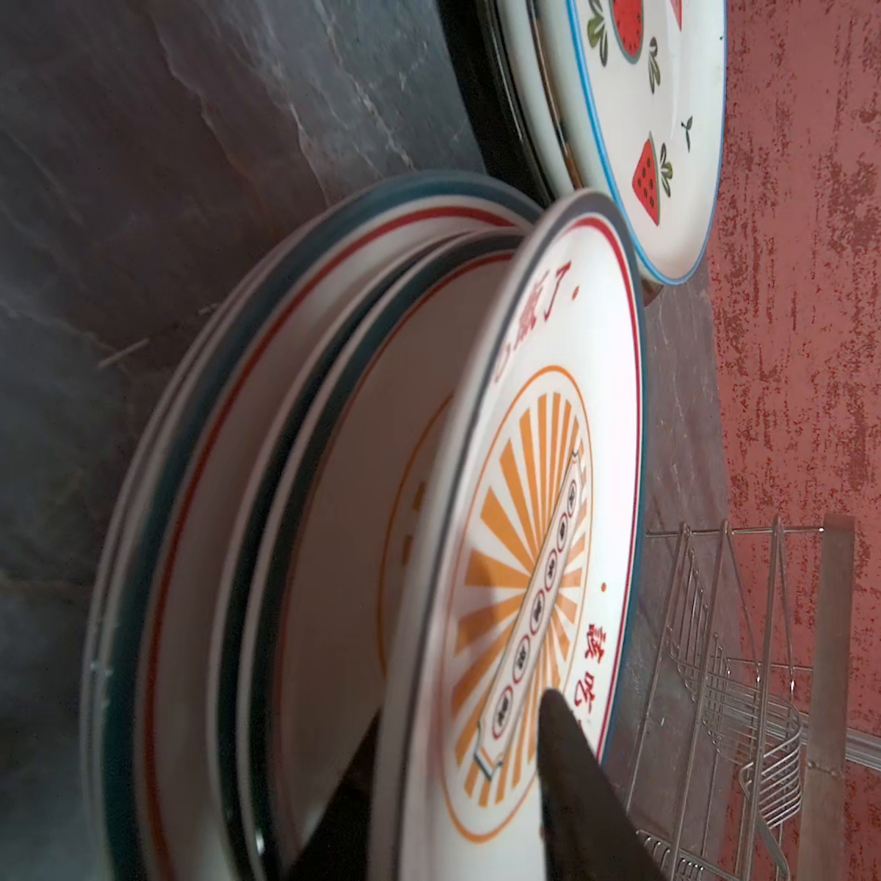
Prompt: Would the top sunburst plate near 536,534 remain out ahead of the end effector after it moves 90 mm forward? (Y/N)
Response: N.

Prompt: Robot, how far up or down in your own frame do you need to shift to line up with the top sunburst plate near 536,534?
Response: Around 7 mm up, I think.

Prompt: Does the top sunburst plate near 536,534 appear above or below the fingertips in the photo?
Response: In the photo, the top sunburst plate near 536,534 is above the fingertips.

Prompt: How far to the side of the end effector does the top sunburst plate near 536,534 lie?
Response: Best guess: 18 mm right.

